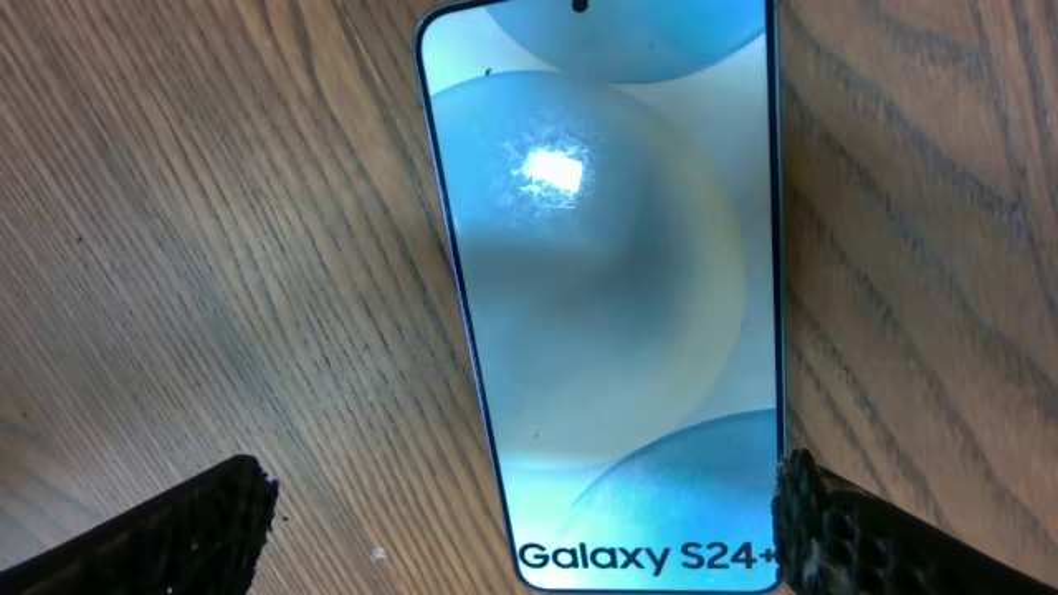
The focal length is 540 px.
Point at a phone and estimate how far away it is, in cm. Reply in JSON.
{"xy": [600, 99], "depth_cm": 11.2}
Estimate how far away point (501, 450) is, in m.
0.143
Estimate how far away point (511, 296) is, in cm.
12.9
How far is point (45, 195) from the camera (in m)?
0.153
